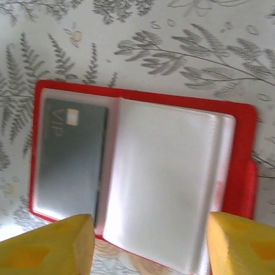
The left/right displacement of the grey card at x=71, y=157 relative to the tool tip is 0.055m to the left.
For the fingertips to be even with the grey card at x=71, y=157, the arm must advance 0.094m.
